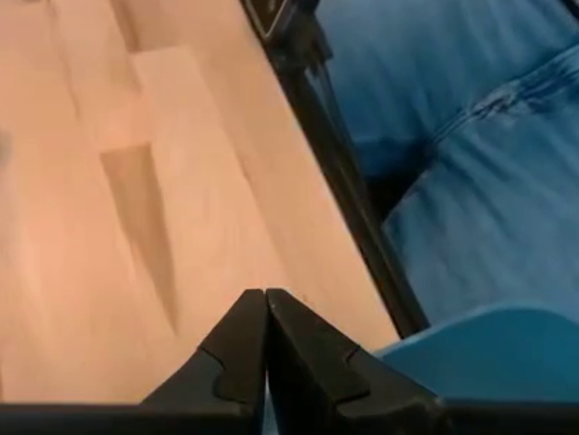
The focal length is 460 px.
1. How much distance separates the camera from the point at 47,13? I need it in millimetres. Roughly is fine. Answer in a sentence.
The point at 47,13 sits about 296 millimeters away.
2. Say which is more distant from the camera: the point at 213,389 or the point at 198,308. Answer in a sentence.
My answer is the point at 198,308.
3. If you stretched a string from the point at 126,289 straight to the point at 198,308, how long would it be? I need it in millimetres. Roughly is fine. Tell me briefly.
Estimated: 41 millimeters.
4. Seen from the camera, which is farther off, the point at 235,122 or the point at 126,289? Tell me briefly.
Looks like the point at 235,122.
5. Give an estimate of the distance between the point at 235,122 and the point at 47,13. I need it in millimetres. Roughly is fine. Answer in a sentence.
It's about 147 millimeters.
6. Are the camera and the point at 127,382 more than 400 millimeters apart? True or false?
false
